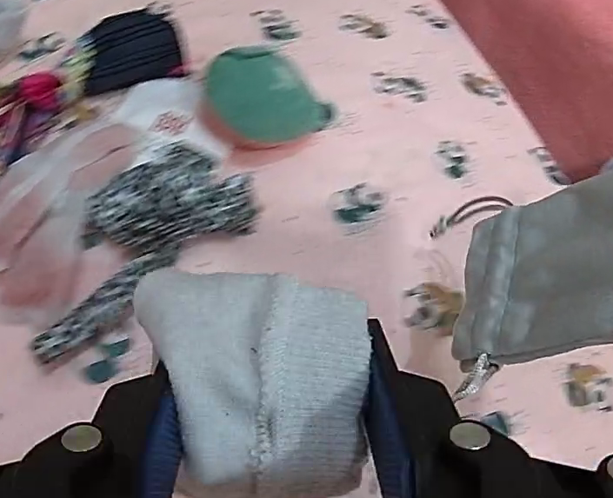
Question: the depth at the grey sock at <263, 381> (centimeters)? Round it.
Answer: Close to 10 centimeters.

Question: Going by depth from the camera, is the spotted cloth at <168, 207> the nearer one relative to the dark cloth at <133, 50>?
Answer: yes

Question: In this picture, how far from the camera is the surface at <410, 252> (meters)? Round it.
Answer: I'd say 0.28 meters.

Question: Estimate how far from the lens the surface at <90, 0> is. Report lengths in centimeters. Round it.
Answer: 32 centimeters from the camera.

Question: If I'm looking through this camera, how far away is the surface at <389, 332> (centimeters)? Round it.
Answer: That's 25 centimeters.

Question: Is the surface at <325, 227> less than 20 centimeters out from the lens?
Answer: no

